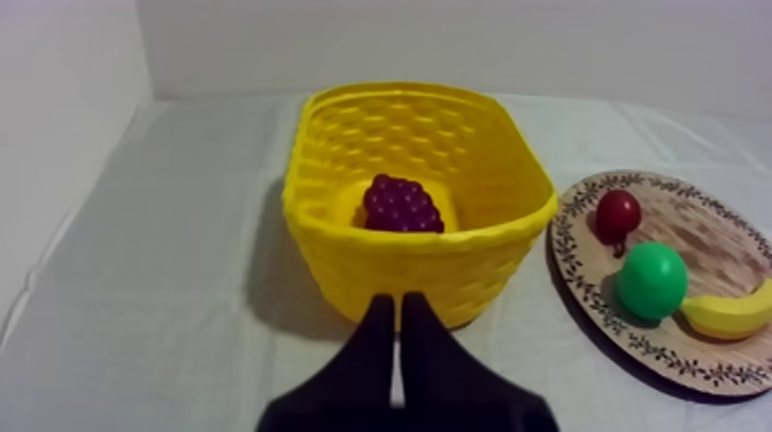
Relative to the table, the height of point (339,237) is 113 mm.
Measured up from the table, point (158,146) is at 0 mm.
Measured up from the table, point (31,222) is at 40 mm.
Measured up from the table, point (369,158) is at 29 mm.
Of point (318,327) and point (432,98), point (318,327) is lower.
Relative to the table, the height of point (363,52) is 59 mm.
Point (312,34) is 90 mm above the table.
